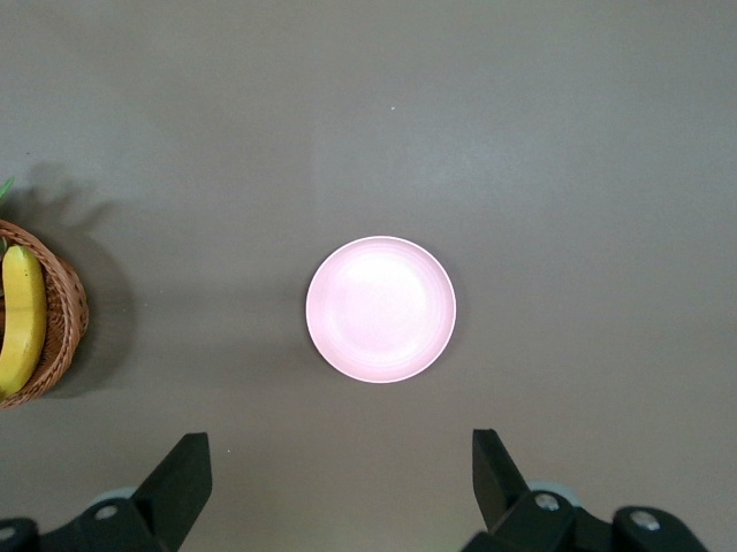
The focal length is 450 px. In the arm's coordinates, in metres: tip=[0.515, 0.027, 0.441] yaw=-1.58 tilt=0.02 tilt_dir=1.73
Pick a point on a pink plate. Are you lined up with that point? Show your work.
Pink plate: at (380, 296)
Where the gripper would land: (367, 283)
Offset right in the image: about 0.018 m
Offset up in the image: about -0.018 m
Image right, in the arm's axes = (cos(yaw), sin(yaw)) = (cos(-1.58), sin(-1.58)) = (-0.009, -1.000)
Image up, in the arm's axes = (-sin(yaw), cos(yaw)) = (1.000, -0.009)
Move = offset right * image right + offset up * image up = 0.018 * (-0.009, -1.000) + (-0.018) * (1.000, -0.009) = (-0.018, -0.018) m
Goal = tip + move = (0.515, 0.027) + (-0.018, -0.018) = (0.497, 0.009) m
Distance to move = sqrt((-0.018)^2 + (-0.018)^2) = 0.025 m
Lined up (within 0.02 m)? 0.025 >= 0.02, so no
